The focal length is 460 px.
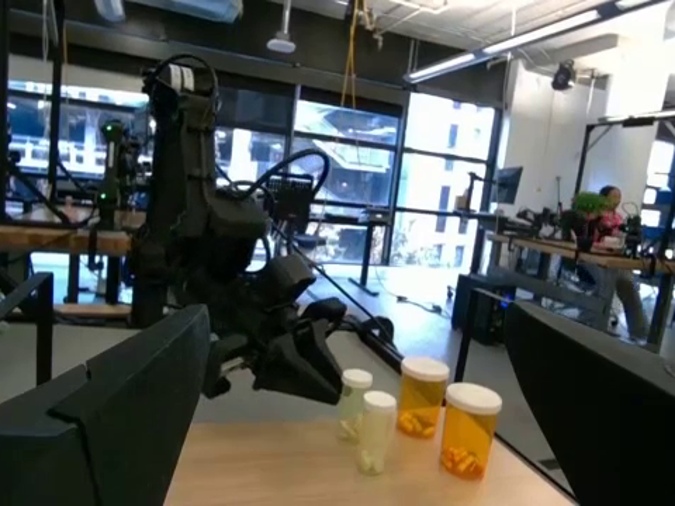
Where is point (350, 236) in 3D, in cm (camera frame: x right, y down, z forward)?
(11.1, -13.8, 389.5)

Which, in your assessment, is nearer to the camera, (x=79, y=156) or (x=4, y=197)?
(x=4, y=197)

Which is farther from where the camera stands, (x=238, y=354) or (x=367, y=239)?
(x=367, y=239)

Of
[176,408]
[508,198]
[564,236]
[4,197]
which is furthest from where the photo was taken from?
[508,198]

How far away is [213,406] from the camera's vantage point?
48.1 centimetres

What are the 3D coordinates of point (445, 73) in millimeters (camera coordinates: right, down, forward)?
(917, -1532, 3915)

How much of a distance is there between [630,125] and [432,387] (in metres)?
3.89

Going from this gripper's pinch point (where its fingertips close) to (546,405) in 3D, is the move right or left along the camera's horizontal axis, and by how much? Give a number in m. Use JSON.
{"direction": "right", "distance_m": 0.036}

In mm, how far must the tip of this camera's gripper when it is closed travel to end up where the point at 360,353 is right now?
605

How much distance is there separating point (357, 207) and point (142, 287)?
3273mm

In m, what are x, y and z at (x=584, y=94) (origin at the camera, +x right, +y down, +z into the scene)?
(2.051, -1.317, 3.827)

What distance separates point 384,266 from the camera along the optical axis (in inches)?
159.60

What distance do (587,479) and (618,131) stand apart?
164.40 inches

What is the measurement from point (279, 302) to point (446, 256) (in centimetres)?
386.2

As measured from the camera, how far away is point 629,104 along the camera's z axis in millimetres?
3748

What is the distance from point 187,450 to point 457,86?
13.432 ft

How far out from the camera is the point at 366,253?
3882mm

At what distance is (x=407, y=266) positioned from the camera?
4071 mm

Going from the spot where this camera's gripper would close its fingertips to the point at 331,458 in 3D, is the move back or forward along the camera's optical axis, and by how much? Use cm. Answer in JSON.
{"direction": "forward", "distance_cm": 28.2}

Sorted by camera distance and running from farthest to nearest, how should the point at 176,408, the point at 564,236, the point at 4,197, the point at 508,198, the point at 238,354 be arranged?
the point at 508,198 → the point at 564,236 → the point at 4,197 → the point at 238,354 → the point at 176,408

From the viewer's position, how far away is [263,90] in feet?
11.76

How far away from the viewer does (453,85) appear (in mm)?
3951

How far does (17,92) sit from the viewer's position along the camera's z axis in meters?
2.84

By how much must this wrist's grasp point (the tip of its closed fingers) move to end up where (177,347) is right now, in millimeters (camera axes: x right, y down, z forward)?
(-38, -1, -24)

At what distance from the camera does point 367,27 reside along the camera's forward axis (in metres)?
3.74

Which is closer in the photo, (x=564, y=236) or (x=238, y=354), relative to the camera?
(x=238, y=354)

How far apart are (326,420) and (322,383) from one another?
5.8cm
